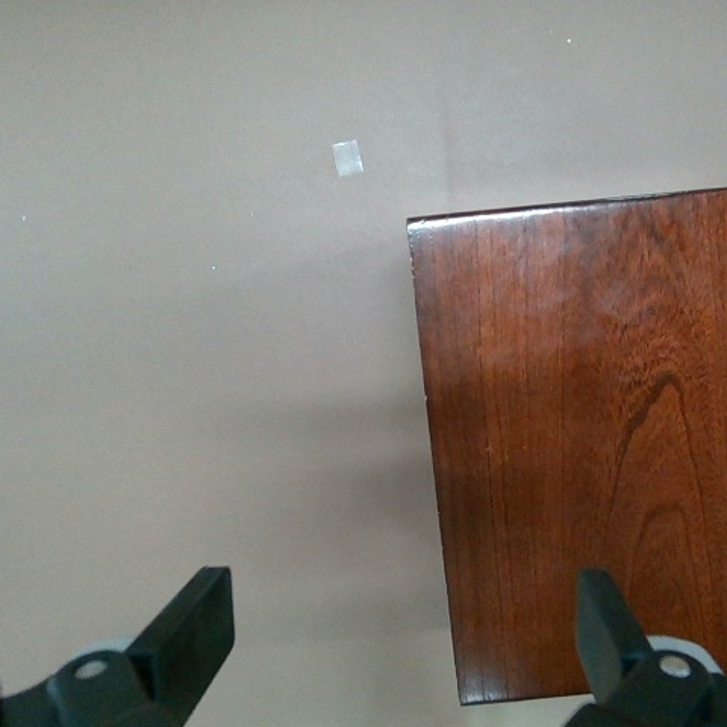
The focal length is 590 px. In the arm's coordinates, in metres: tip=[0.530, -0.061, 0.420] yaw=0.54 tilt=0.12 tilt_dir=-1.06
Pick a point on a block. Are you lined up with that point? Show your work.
Block: at (621, 347)
Going straight down, the gripper lands at: (427, 397)
Offset right in the image ≈ 0.124 m
Offset up in the image ≈ 0.030 m
Image right, in the arm's axes = (cos(yaw), sin(yaw)) = (cos(0.54), sin(0.54)) = (0.858, 0.514)
Image up, in the arm's axes = (-sin(yaw), cos(yaw)) = (-0.514, 0.858)
Move = offset right · image right + offset up · image up = 0.124 · (0.858, 0.514) + 0.030 · (-0.514, 0.858) = (0.091, 0.089) m
New position = tip + move = (0.530, -0.061) + (0.091, 0.089) = (0.621, 0.028) m
Length of the move = √(0.091² + 0.089²) = 0.127 m
Lined up (within 0.02 m)? 0.127 ≥ 0.02, so no
